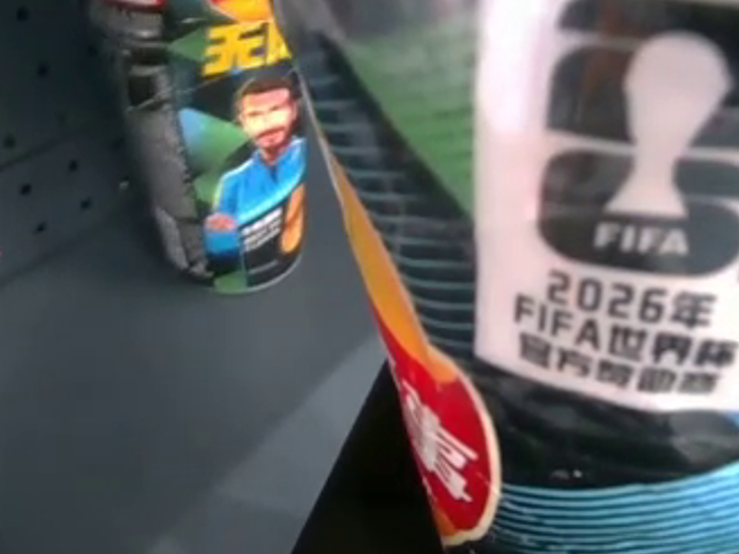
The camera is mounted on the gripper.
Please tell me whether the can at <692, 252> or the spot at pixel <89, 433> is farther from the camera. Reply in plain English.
The spot at pixel <89, 433> is the more distant one.
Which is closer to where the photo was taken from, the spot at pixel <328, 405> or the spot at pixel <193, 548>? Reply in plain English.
Pretty sure it's the spot at pixel <193, 548>.
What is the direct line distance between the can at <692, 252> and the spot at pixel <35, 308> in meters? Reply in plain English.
They're about 0.363 meters apart.
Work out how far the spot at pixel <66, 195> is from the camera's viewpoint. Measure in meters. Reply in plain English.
Around 0.374 meters.
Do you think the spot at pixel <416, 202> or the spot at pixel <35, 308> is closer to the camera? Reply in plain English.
The spot at pixel <416, 202> sits closer.
